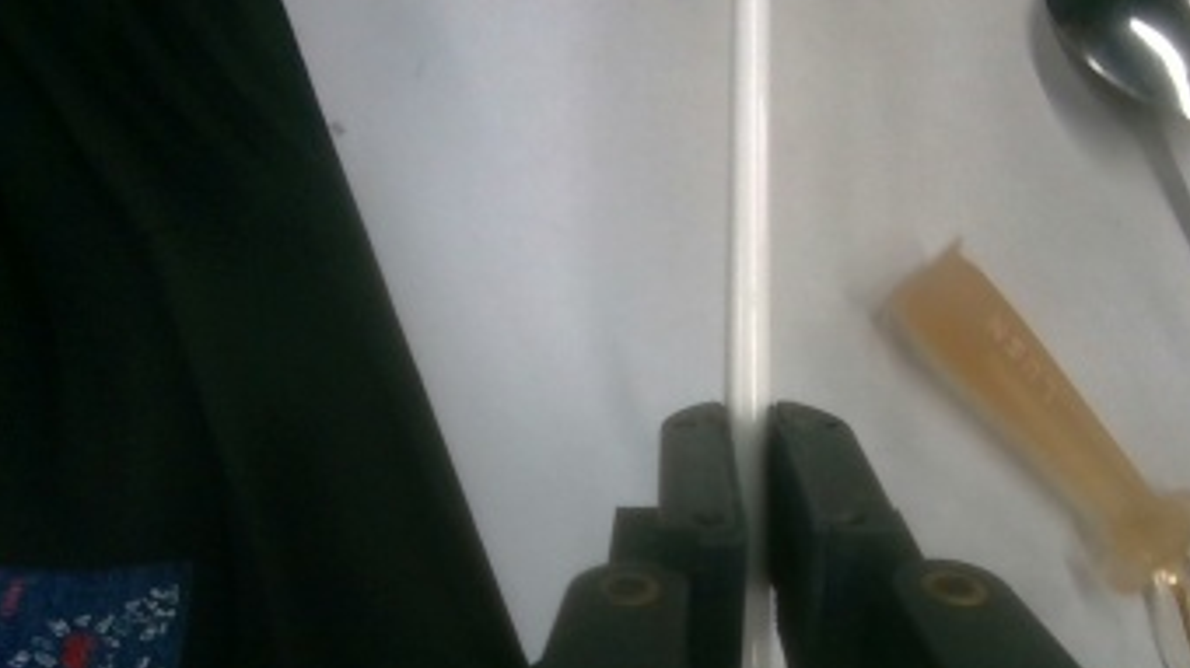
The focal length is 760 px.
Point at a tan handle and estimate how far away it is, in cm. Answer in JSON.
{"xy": [967, 334], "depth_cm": 15.0}
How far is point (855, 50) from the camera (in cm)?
16.8
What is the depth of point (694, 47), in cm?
16.8
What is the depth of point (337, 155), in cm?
16.6
